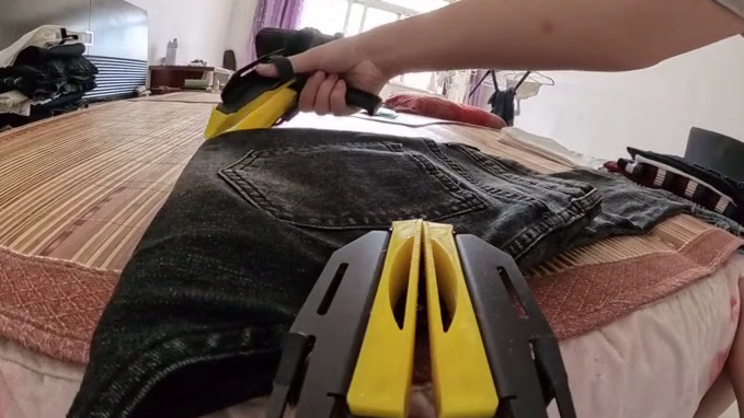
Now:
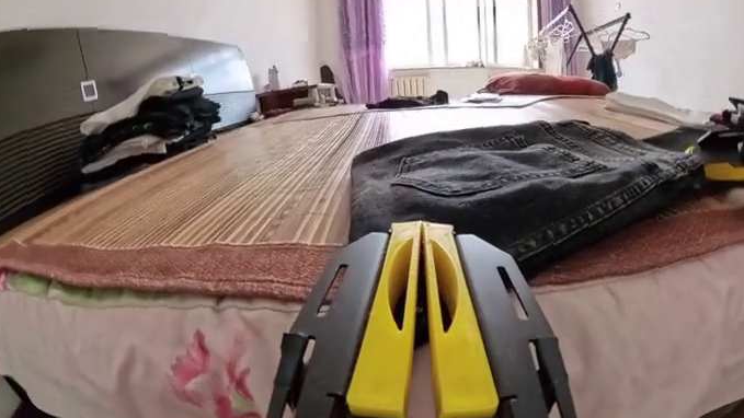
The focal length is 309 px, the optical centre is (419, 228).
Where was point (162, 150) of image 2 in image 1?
[26, 112]
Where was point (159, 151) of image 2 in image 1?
[23, 112]
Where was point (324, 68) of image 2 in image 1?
[228, 52]
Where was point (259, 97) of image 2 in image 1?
[151, 70]
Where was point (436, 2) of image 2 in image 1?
[357, 10]
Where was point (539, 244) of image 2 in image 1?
hidden
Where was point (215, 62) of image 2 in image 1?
[116, 24]
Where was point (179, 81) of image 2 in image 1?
[63, 34]
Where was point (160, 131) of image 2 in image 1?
[28, 89]
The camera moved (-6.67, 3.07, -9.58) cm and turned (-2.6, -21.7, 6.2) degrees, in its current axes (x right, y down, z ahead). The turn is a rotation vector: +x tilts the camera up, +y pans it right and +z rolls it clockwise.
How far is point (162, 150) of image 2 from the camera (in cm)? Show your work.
In image 1: (26, 112)
Lens distortion: too large to triangulate
Depth by eye ≈ 106.6 cm
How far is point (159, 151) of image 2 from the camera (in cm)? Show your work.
In image 1: (23, 112)
Lens distortion: too large to triangulate
Depth by eye ≈ 105.8 cm
